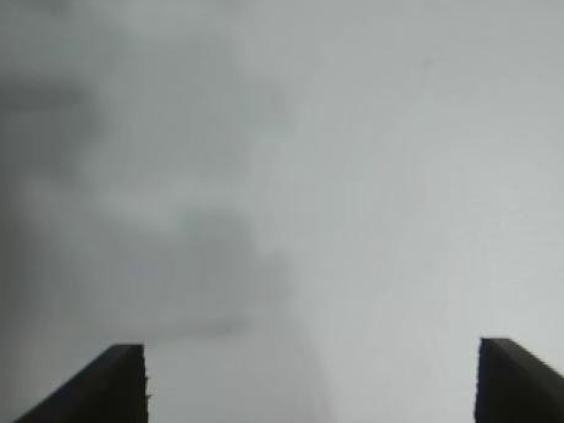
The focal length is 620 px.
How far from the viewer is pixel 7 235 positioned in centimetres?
33.5

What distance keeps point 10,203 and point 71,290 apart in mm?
55

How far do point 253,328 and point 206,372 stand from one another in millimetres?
36

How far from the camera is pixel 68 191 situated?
329mm

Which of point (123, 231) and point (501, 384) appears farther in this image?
point (123, 231)

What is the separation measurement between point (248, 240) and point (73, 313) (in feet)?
0.33

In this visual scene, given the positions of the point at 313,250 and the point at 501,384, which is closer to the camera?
the point at 501,384

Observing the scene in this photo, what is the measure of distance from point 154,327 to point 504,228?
0.633ft

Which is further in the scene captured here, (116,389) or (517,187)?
(517,187)

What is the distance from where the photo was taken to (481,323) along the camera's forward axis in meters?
0.33

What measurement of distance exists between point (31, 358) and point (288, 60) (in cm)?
20.7

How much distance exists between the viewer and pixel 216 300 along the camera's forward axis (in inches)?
13.12

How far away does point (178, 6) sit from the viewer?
317 millimetres

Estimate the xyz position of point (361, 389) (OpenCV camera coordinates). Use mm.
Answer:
(44, 97, 339)

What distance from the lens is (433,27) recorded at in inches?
12.70

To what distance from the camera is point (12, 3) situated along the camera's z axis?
319 mm

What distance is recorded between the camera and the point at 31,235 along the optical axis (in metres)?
0.34

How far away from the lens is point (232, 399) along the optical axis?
0.34 meters

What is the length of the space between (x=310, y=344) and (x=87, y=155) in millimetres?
151

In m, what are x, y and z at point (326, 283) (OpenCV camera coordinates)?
(0.024, 0.038, 0.331)

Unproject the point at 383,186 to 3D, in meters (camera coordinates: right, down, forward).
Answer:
(0.053, -0.013, 0.325)
